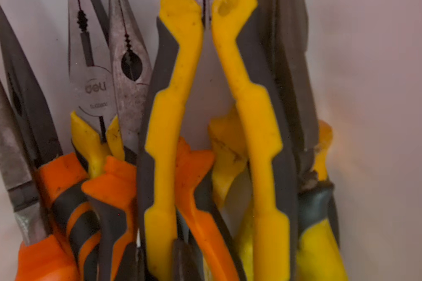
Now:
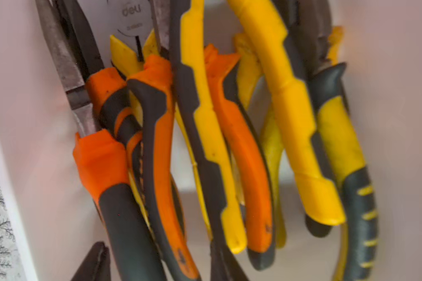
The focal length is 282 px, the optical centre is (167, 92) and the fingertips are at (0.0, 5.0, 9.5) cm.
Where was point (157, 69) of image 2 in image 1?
[117, 178]
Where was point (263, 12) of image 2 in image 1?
[257, 113]
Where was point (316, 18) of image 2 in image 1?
[302, 131]
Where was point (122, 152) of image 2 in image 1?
[71, 267]
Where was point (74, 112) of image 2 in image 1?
[17, 213]
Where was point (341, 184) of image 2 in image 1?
out of view
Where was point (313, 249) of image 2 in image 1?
out of view
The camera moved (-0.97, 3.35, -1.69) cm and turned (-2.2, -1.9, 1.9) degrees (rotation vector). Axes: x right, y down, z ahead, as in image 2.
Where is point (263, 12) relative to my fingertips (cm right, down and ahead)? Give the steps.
In image 1: (257, 113)
Lens distortion: small
Corrected for the turn = (257, 113) rotated by (2.2, 1.9, -1.9) degrees = (268, 99)
Disparity in y = 99 - 12 = 87 px
Pixels from centre = 99 - 92 = 7 px
Depth = (focal length * move down - pixels from centre * move ahead) / disparity = (282 * 3.35 - 7 * (-1.69)) / 87 = (944.7 - (-11.83)) / 87 = 956.53 / 87 = 11.0 cm
Right of the camera ~ 3.7 cm
Down from the camera ~ -2.9 cm
Offset = (right, down, depth) - fingertips = (3.7, -2.9, 11.0) - (0.0, 5.0, 9.5) = (3.7, -7.9, 1.5) cm
If I closed now, would that point be between the fingertips? no
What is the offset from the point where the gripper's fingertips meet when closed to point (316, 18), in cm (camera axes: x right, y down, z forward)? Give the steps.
In image 1: (302, 131)
Lens distortion: small
Corrected for the turn = (302, 131) rotated by (2.2, 1.9, -1.9) degrees = (314, 116)
Disparity in y = 116 - 18 = 98 px
Pixels from centre = 116 - 92 = 24 px
Depth = (focal length * move down - pixels from centre * move ahead) / disparity = (282 * 3.35 - 24 * (-1.69)) / 98 = (944.7 - (-40.56)) / 98 = 985.26 / 98 = 10.1 cm
Right of the camera ~ 5.3 cm
Down from the camera ~ -2.5 cm
Offset = (right, down, depth) - fingertips = (5.3, -2.5, 10.1) - (0.0, 5.0, 9.5) = (5.3, -7.5, 0.6) cm
If I closed now, would that point be between the fingertips? no
